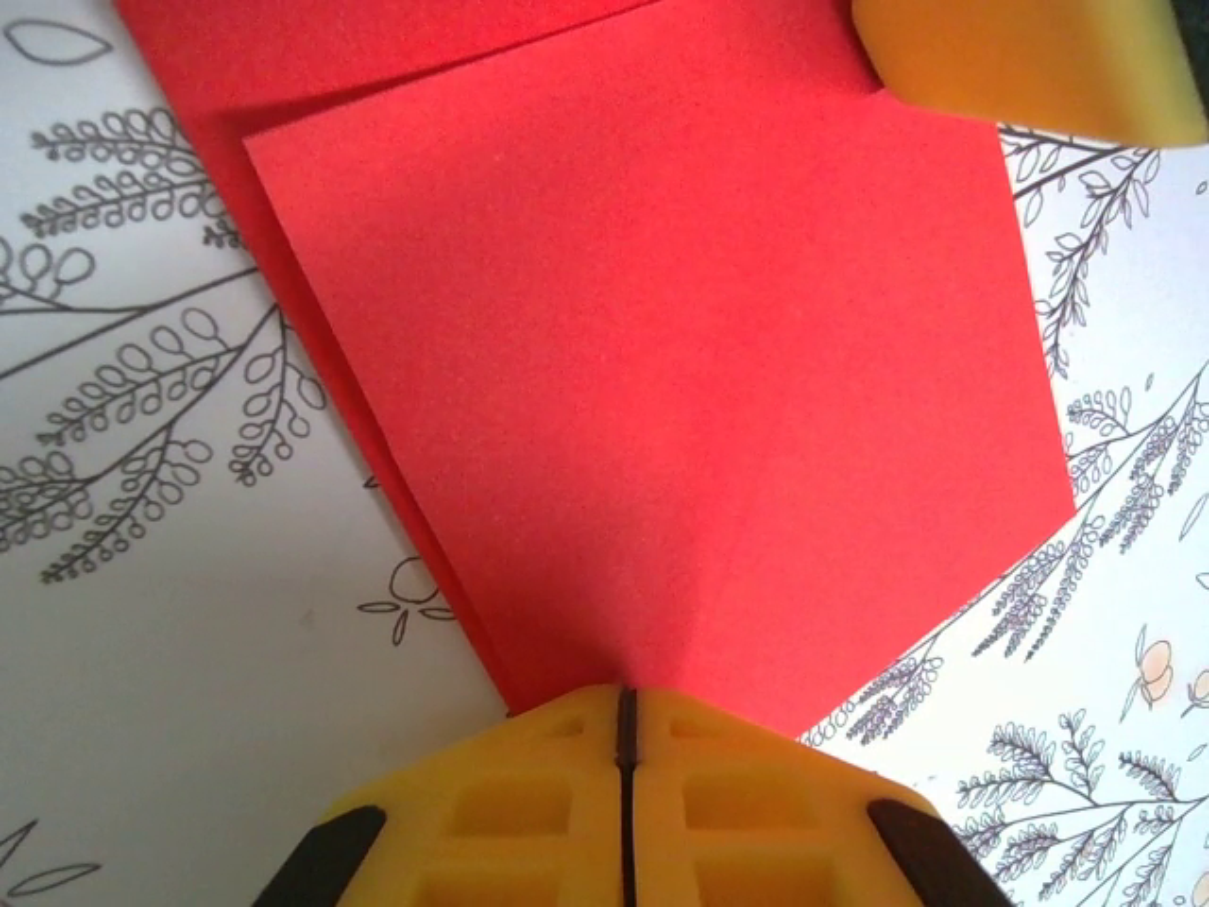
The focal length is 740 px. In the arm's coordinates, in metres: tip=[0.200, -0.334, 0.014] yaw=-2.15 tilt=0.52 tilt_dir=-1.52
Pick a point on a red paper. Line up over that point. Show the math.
Red paper: at (677, 303)
Going straight down, the gripper lands at: (620, 719)
Offset right in the picture ≈ 0.007 m
Offset up in the picture ≈ 0.053 m
Picture right, in the arm's axes = (cos(yaw), sin(yaw)) = (cos(-2.15), sin(-2.15)) = (-0.547, -0.837)
Picture up, in the arm's axes = (-sin(yaw), cos(yaw)) = (0.837, -0.547)
Move = offset right · picture right + offset up · picture up = 0.007 · (-0.547, -0.837) + 0.053 · (0.837, -0.547) = (0.041, -0.035) m
Goal = tip + move = (0.200, -0.334) + (0.041, -0.035) = (0.241, -0.369) m
Distance to move = √(0.041² + (-0.035)²) = 0.054 m
Lined up to begin with (within 0.02 m)? 0.054 ≥ 0.02, so no
